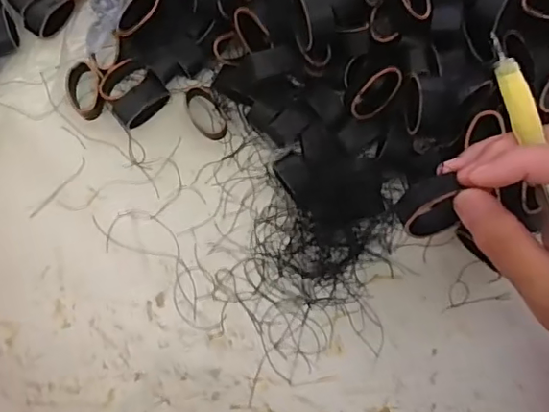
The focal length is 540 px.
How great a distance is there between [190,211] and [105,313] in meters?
0.09

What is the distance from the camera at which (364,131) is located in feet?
1.23

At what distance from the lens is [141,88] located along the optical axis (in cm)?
37.3

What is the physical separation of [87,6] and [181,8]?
0.228 feet

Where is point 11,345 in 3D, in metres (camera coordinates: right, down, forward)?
(-0.180, 0.095, 0.364)

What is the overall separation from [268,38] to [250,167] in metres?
0.09

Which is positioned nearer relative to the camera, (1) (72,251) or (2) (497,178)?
(2) (497,178)

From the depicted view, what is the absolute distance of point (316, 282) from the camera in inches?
14.71

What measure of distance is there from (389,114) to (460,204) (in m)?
0.11

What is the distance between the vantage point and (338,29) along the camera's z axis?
34.7 cm

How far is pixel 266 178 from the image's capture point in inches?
15.16

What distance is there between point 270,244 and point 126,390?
135 mm

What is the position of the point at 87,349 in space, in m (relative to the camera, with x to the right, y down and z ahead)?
(-0.125, 0.095, 0.361)

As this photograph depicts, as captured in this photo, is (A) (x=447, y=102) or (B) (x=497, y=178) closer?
(B) (x=497, y=178)

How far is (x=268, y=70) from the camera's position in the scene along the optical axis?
349 millimetres

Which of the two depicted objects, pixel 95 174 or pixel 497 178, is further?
pixel 95 174

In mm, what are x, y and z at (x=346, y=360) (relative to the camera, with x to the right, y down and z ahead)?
(46, 101, 367)

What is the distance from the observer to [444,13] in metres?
0.35

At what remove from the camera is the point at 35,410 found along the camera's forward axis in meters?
0.36

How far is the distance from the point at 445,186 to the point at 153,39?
223 millimetres

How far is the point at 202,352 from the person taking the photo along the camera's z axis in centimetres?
35.6
